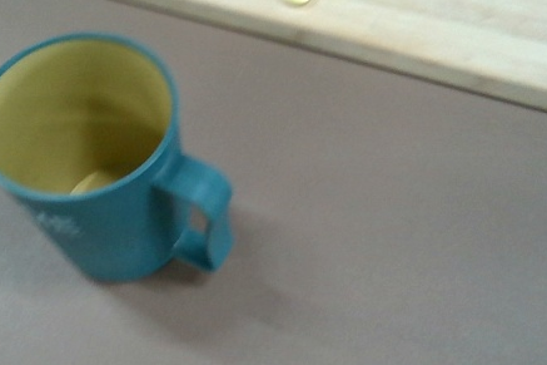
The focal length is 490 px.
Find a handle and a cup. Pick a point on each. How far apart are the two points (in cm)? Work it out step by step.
Handle: pixel (193, 182), depth ≈ 19.1 cm
Cup: pixel (76, 136), depth ≈ 25.7 cm
Difference across the image ≈ 7.2 cm
Depth difference = 25.7 - 19.1 = 6.6 cm
Straight-line distance = √(difference across the image² + depth difference²) = √(7.2² + 6.6²) = 9.8 cm
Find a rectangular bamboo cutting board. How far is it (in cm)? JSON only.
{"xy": [493, 15], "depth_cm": 31.2}
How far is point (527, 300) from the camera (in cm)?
24.8
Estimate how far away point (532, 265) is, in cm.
25.6
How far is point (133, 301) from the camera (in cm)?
25.7
